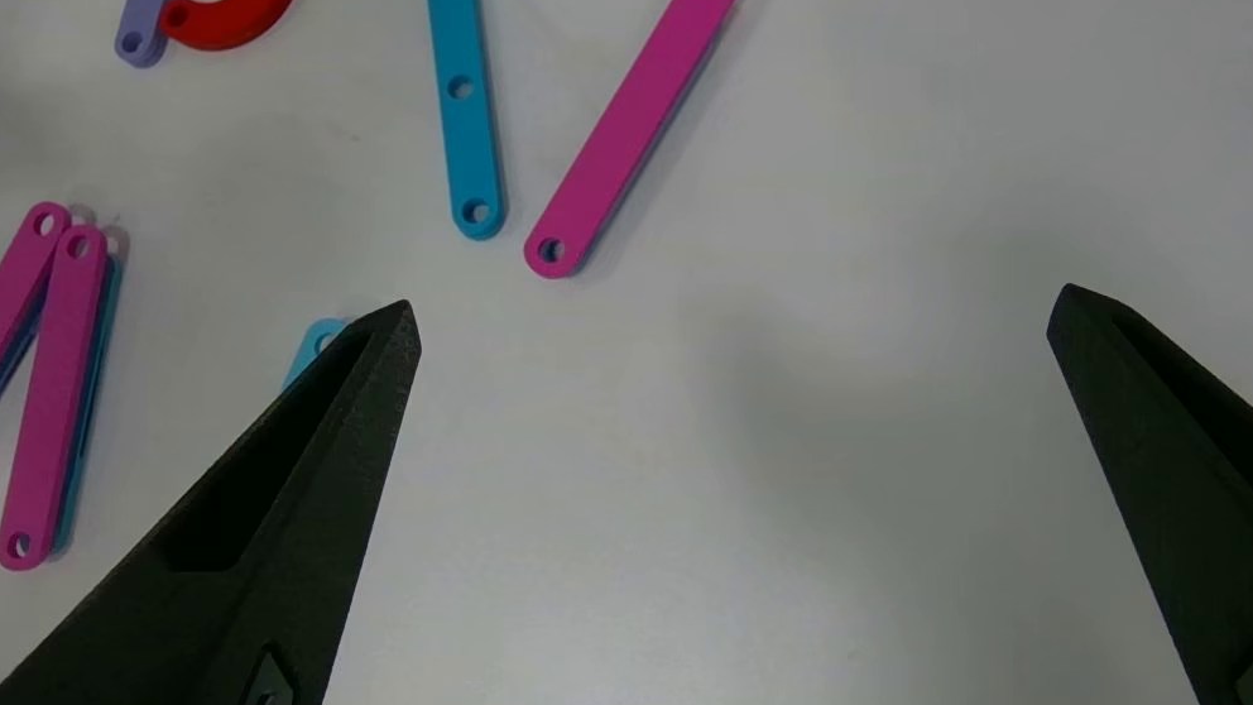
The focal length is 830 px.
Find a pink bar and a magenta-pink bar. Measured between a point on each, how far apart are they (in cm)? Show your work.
Pink bar: at (680, 43), depth ≈ 28.9 cm
Magenta-pink bar: at (67, 325), depth ≈ 30.7 cm
Difference across the image ≈ 25.0 cm
Depth difference = 30.7 - 28.9 = 1.8 cm
Total distance = sqrt(difference across the image^2 + depth difference^2) = sqrt(25.0^2 + 1.8^2) = 25.1 cm
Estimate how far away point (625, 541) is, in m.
0.27
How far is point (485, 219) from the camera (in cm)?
29.4
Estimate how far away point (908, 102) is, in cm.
28.5
